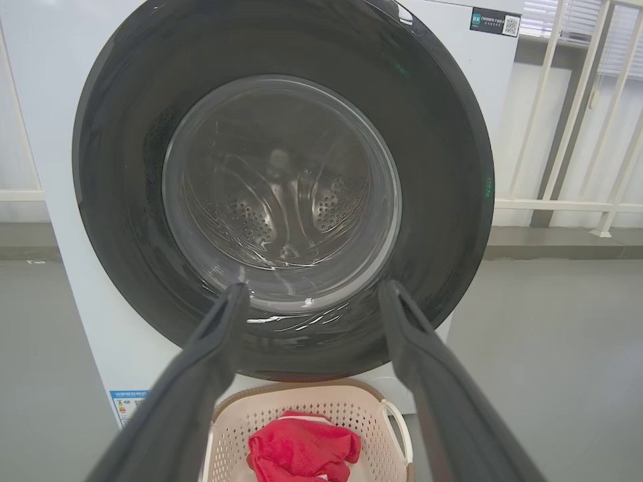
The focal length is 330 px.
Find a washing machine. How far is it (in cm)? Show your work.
Position in the image: (261, 131)
Edge pixels: (49, 212), (491, 212)
Span in the image = 491 − 49 = 442 px
True span ≈ 53.0 cm
Depth = focal length × true span / span in the image = 330 × 53.0 / 442 = 39.6 cm
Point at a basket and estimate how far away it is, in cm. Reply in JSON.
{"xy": [344, 400], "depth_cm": 57.1}
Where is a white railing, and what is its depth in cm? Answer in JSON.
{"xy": [5, 193], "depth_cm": 110.7}
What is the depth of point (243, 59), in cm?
34.6
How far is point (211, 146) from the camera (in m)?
0.430
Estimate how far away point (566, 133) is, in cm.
139.3
